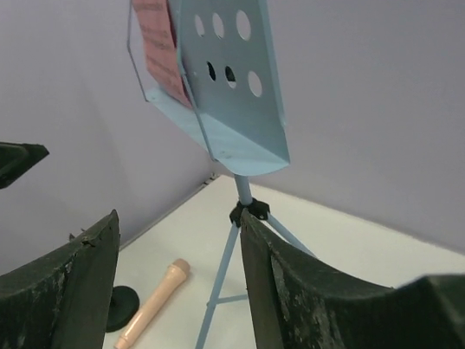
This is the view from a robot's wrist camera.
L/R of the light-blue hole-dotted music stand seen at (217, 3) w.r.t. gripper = right
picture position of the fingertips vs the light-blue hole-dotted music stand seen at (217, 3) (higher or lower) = lower
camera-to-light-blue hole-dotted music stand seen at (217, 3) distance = 26.1 centimetres
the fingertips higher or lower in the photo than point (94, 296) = higher
